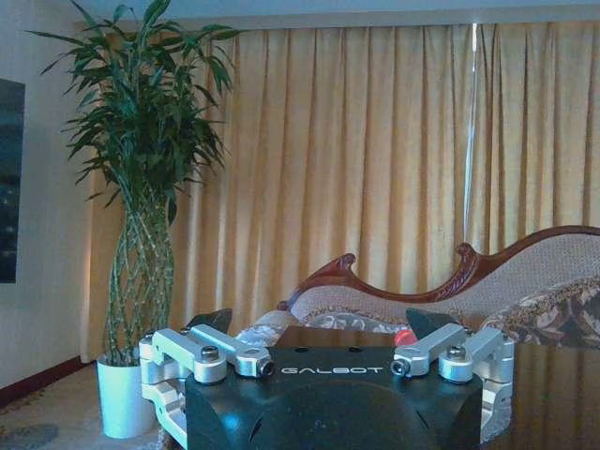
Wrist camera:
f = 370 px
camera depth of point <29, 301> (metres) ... 2.11
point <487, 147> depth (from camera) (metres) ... 2.27
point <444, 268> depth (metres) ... 2.26
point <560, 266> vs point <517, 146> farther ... point <517, 146>
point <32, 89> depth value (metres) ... 2.06
